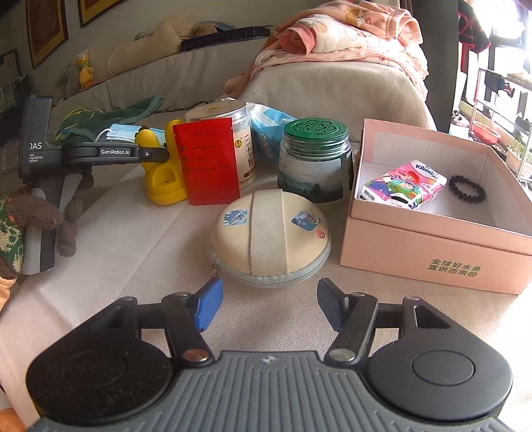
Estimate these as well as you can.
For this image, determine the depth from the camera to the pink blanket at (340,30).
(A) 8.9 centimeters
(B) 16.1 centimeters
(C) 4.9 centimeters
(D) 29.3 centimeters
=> D
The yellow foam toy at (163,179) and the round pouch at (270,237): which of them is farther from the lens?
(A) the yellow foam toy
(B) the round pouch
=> A
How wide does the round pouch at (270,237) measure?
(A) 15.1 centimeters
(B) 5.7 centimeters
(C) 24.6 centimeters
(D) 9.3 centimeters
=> D
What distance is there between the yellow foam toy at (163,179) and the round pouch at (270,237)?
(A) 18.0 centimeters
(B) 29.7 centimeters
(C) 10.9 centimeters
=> A
